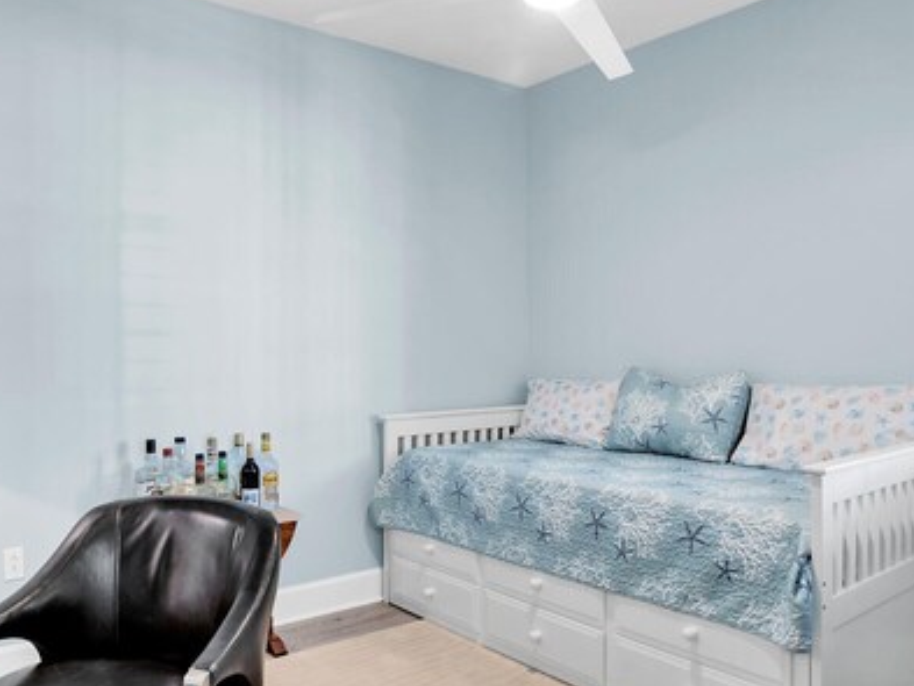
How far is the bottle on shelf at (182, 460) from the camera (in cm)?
308.2
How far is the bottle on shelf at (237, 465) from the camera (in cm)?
320.7
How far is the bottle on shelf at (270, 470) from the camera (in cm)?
323.0
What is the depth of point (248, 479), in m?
3.104
